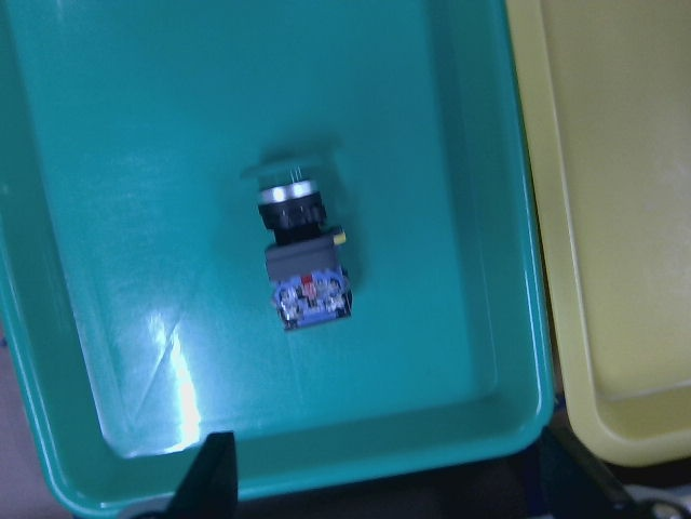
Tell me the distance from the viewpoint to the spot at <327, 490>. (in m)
0.267 metres

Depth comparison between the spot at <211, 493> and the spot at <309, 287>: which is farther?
The spot at <309, 287>

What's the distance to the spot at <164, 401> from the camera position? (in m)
0.272 metres

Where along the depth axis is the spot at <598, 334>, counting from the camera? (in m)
0.271 metres

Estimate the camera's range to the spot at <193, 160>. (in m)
0.255 metres

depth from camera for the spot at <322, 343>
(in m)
0.270 metres

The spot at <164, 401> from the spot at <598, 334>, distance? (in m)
0.237 metres

